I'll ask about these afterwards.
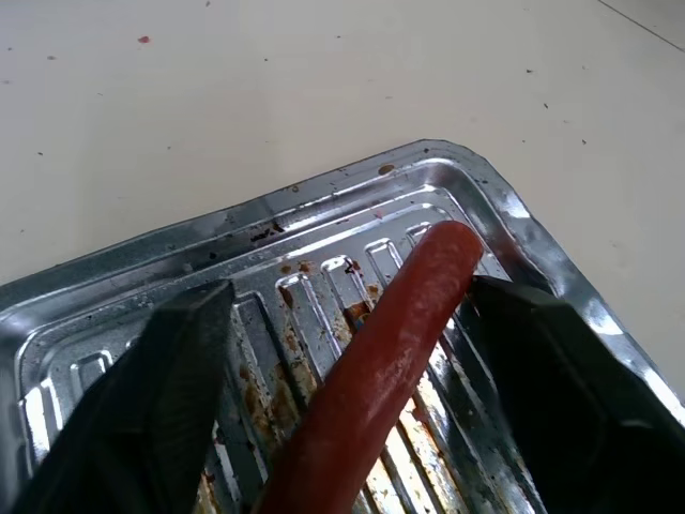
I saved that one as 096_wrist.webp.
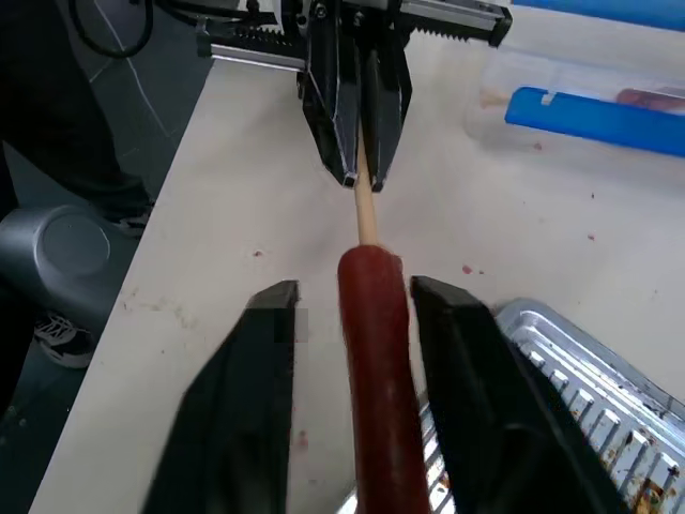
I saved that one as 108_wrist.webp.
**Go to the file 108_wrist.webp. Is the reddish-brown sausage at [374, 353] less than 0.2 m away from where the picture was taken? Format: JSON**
{"estimate": true}

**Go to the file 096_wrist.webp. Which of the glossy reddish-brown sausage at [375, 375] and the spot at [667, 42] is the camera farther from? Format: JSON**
{"estimate": "spot at [667, 42]"}

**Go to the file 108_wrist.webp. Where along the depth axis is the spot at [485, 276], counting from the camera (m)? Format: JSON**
{"estimate_m": 0.211}

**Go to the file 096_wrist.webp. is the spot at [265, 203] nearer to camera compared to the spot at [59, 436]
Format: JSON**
{"estimate": false}

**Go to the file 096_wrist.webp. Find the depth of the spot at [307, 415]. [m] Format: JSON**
{"estimate_m": 0.083}

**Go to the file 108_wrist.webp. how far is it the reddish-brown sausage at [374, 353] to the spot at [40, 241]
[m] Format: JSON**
{"estimate_m": 0.353}

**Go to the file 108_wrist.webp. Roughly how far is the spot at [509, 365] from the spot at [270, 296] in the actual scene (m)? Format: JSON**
{"estimate_m": 0.049}

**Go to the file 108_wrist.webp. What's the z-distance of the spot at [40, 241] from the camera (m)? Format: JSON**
{"estimate_m": 0.338}

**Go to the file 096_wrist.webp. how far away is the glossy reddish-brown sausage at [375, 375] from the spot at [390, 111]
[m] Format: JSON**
{"estimate_m": 0.109}

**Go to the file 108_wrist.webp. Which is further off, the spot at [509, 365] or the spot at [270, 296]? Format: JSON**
{"estimate": "spot at [270, 296]"}

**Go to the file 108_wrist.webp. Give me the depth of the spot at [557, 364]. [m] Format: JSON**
{"estimate_m": 0.186}

